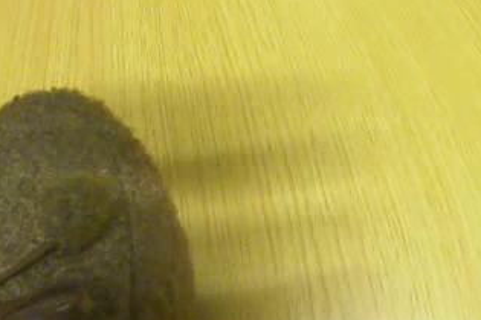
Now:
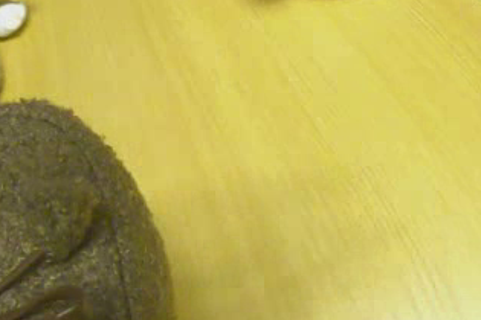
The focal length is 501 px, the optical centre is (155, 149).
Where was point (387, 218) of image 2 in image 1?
[284, 210]
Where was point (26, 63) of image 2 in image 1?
out of view
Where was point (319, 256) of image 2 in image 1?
hidden
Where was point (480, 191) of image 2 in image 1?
[454, 205]
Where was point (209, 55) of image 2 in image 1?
out of view
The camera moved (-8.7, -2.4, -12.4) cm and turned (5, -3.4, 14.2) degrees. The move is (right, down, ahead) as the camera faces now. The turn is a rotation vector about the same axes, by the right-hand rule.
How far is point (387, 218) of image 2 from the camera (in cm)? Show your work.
Match in image 1: (284, 210)
Lens distortion: too large to triangulate
Depth by eye ≈ 31.0 cm
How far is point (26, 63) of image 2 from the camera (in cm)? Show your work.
Match in image 1: out of view, so can't triangulate
Depth by eye ≈ 52.0 cm
